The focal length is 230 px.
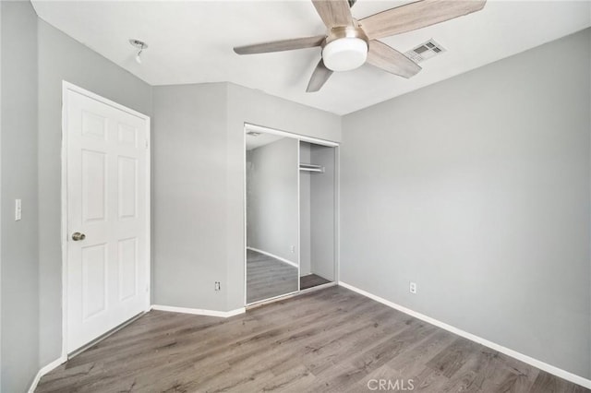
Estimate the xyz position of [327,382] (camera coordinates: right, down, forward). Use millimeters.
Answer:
(235, 1371, 1681)

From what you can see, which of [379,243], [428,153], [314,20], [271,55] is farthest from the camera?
[379,243]

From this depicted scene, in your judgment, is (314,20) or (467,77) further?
(467,77)

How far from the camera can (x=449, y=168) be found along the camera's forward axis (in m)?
2.39

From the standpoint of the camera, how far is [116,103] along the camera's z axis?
7.34ft

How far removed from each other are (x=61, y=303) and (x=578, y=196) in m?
4.07

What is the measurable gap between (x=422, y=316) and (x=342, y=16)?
2932 mm

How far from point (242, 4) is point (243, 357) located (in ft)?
8.72

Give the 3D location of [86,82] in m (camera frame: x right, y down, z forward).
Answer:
(-1.82, -0.99, 1.99)

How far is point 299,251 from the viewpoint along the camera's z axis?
3.38m

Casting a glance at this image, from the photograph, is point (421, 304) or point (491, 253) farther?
point (421, 304)

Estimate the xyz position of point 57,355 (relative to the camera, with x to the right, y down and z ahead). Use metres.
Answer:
(-1.87, 1.25, 1.79)

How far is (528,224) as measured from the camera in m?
1.91

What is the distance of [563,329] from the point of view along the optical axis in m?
1.75

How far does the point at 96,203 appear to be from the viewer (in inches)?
82.7

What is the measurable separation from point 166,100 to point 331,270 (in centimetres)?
326

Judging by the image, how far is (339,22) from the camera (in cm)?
130

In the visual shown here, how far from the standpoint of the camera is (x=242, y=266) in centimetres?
267

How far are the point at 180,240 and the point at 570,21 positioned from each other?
3835mm

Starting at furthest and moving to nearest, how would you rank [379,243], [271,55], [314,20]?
[379,243] > [271,55] > [314,20]

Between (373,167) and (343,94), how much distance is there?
1029mm

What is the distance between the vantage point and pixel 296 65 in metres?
2.19
